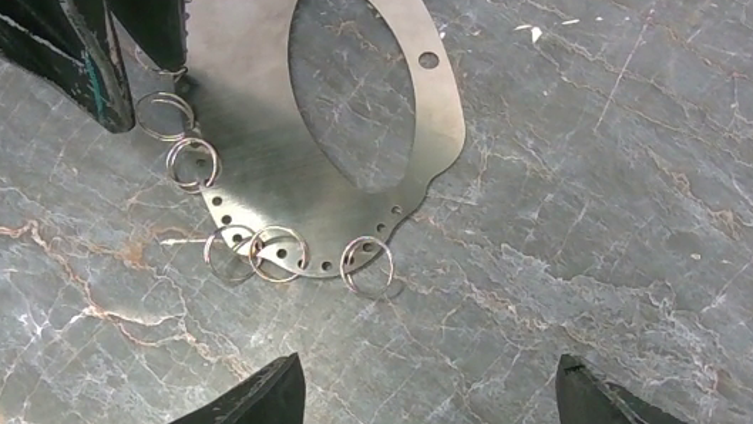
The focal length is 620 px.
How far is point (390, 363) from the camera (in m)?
0.235
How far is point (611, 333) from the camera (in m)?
0.237
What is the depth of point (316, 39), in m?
0.277
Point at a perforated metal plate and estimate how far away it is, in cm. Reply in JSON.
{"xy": [281, 187], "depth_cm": 25.6}
